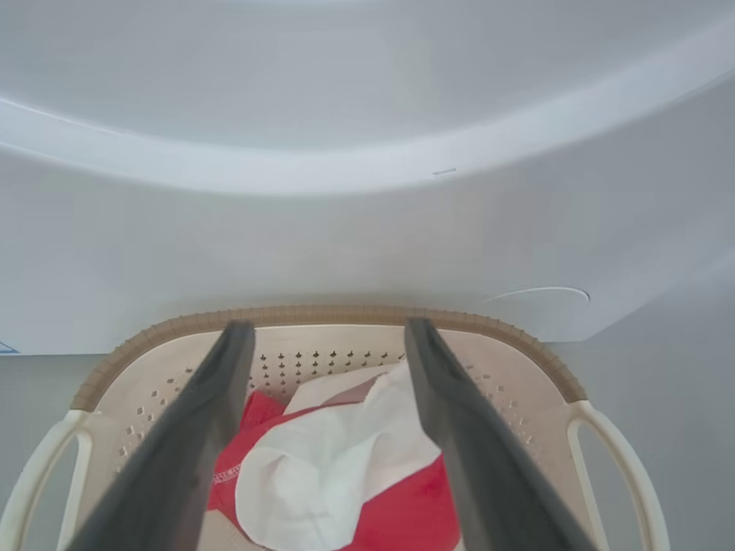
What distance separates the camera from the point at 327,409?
189mm

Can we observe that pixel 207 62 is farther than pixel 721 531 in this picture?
No

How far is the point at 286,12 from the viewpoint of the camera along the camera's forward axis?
123 millimetres

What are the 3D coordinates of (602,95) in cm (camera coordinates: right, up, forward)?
(9.4, 7.2, 16.0)

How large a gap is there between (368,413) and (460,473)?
11.5 centimetres

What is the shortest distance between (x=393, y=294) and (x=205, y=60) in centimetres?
17.9

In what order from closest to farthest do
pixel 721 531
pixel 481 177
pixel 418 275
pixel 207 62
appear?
pixel 207 62, pixel 481 177, pixel 418 275, pixel 721 531

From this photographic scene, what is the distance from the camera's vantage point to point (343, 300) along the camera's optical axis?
266 millimetres

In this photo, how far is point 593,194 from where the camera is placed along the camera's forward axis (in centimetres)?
19.8

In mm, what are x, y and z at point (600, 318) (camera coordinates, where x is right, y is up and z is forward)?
(200, -38, 355)

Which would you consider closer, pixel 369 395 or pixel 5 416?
pixel 369 395

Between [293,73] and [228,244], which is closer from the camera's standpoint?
[293,73]

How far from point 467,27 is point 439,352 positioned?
0.116 meters

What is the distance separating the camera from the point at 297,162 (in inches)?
6.83

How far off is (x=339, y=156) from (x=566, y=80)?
96 mm

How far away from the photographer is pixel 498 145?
174 millimetres

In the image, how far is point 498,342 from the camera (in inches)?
10.08

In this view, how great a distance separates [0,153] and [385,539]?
232mm

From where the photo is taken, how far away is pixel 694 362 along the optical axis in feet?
1.439

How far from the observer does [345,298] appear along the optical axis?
264 millimetres

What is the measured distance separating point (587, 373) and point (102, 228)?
0.431 m

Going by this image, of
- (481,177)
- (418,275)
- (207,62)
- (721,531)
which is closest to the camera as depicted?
(207,62)

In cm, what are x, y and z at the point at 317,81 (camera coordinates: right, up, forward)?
(-1.9, 7.5, 14.6)
